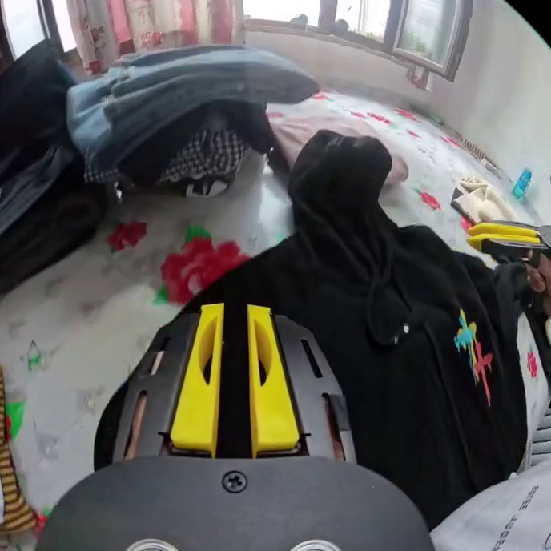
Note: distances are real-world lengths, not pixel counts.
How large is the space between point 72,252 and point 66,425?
0.459 meters

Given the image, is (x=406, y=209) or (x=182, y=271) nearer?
(x=182, y=271)

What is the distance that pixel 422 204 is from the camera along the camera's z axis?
2.531 ft

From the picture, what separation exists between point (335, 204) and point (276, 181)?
231mm

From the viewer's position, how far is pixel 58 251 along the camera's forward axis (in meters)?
0.433

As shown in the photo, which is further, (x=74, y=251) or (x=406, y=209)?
(x=406, y=209)

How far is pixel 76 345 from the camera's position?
1.105ft

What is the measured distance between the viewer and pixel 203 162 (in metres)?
0.503

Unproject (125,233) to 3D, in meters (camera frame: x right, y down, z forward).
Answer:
(-0.397, -0.126, 0.518)

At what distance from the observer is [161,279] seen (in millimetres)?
453

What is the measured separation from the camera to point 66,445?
21.9 centimetres

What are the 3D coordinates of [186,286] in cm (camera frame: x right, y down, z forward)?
(-18.8, 2.0, 45.3)

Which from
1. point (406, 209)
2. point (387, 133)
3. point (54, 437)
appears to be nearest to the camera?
point (54, 437)

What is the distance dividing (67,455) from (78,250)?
0.523 metres

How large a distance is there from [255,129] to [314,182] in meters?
0.189

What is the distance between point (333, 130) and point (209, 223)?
1.700 feet

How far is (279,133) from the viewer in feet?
2.225

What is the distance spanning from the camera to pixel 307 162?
560mm

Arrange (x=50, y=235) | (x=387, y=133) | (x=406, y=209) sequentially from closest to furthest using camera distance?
(x=50, y=235) < (x=406, y=209) < (x=387, y=133)

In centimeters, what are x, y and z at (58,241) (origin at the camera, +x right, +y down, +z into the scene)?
(-57.5, -11.9, 42.7)

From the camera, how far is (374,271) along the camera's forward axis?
488 mm

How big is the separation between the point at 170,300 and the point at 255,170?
0.515 meters

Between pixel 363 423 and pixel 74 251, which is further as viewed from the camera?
pixel 74 251
